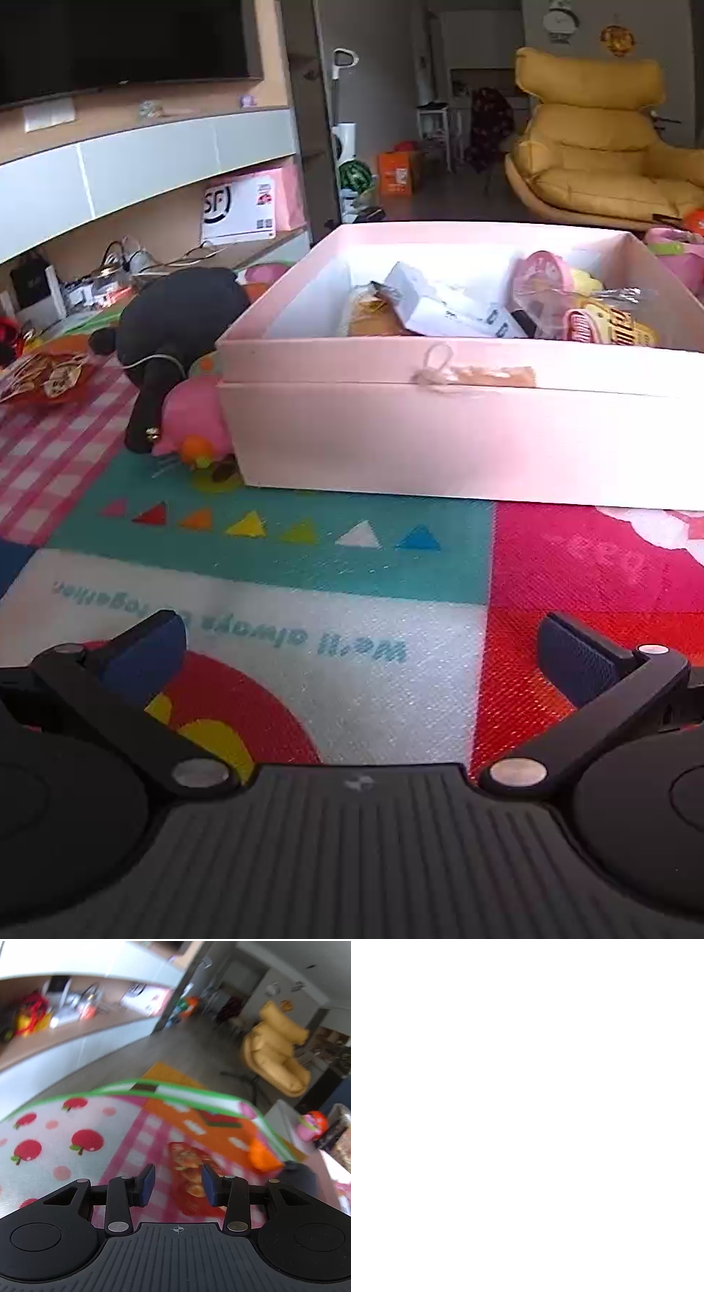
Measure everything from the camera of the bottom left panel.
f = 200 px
how far is it the patterned mat at 74,1135 to the yellow armchair at 274,1049
Roughly is fine. Say it as you would aloud.
two hundred twenty-three centimetres
Along the viewing direction, how far away is the yellow armchair at 274,1049? Roughly is fine. Say it as you would aloud.
one hundred ninety-two centimetres
Looking at this photo, what's the depth of the shelving at 109,1023? Roughly is fine. Say it as you would aloud.
one hundred nine centimetres
what's the real distance the shelving at 109,1023 to pixel 175,1202
Roughly is fine. Say it as you would aloud.
one hundred twenty centimetres
What's the z-distance of the patterned mat at 74,1135 from the camera? Roughly is fine. Say it as you would aloud.
seventeen centimetres
Please tell me the depth of pixel 175,1202 as seen from the camera. Roughly is fine. Say it as you would aloud.
seventeen centimetres
